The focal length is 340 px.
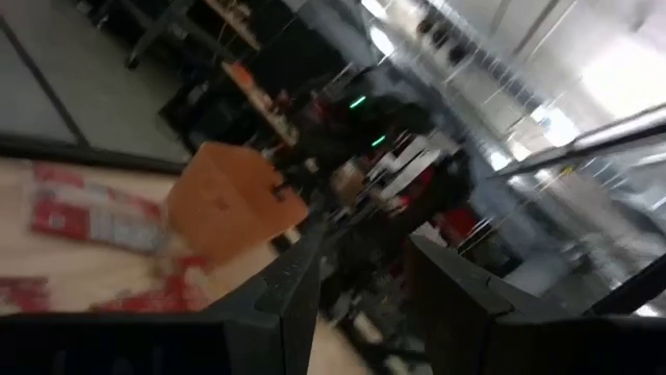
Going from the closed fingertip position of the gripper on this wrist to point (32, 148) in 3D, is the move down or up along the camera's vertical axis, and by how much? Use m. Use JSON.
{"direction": "up", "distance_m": 0.069}

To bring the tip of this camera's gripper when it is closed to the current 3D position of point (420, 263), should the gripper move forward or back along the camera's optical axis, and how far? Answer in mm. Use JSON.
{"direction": "back", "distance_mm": 20}

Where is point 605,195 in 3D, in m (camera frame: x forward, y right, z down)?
(3.694, 2.990, 0.052)

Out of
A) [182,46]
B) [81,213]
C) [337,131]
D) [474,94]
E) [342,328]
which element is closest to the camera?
[81,213]

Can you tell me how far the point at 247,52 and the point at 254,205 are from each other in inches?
139.15

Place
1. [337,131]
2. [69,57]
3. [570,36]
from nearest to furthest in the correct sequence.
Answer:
[337,131]
[69,57]
[570,36]

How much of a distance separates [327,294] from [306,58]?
3.57 m

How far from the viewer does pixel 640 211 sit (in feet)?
10.66

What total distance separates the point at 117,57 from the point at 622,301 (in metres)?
3.78

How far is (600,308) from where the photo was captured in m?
0.62

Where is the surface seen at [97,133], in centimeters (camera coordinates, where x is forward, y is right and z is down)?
(205.5, -146.6, -34.9)

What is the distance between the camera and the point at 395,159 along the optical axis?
2.88m

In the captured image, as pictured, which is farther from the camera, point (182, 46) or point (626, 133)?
point (182, 46)

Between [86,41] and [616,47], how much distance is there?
14.113 ft

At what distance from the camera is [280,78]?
12.568 ft

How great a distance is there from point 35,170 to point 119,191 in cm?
9.3

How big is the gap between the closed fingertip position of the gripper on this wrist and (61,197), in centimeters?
42.2

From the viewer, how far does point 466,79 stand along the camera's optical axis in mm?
4057

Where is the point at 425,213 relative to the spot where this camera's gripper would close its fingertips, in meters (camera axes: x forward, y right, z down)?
(0.618, 0.184, 0.029)

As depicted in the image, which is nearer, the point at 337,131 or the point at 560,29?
the point at 337,131

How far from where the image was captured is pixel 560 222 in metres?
4.11

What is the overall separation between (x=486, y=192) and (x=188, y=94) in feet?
12.13

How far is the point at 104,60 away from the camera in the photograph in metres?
2.82

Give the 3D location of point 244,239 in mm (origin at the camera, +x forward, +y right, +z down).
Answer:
(522, -142, 75)

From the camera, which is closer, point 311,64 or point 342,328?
point 342,328

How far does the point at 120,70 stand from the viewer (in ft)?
9.63

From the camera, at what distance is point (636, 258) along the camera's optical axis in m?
3.57
